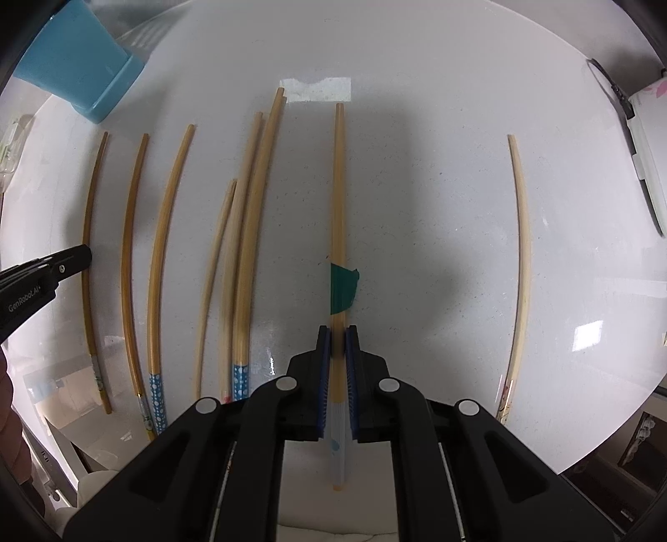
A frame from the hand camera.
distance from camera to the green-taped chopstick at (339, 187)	13cm.
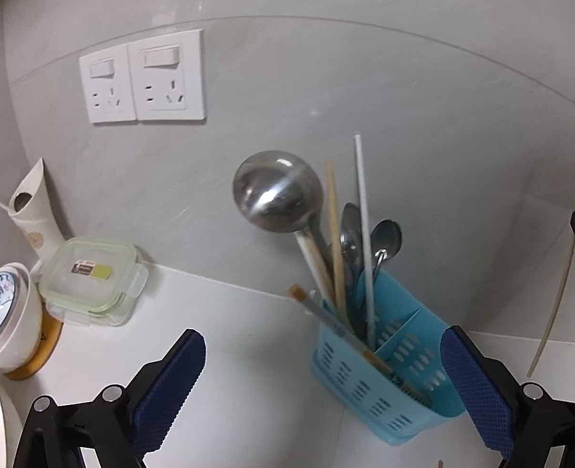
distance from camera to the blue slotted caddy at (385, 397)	21cm.
